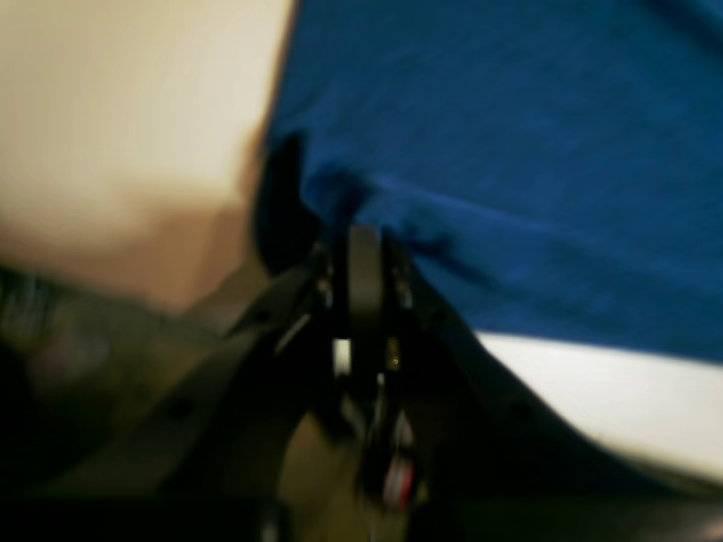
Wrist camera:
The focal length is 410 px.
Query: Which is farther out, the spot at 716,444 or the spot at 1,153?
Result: My answer is the spot at 716,444.
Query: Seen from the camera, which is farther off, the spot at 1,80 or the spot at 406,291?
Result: The spot at 1,80 lies farther out.
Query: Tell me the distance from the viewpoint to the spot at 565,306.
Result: The spot at 565,306 sits about 15.7 cm away.
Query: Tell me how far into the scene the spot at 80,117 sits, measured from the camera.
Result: Roughly 14.0 cm.
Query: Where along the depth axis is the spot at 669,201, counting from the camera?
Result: It's 15.7 cm away.
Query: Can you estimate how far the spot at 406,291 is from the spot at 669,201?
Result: I'd say 13.0 cm.
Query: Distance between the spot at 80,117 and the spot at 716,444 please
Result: Roughly 27.6 cm in a straight line.
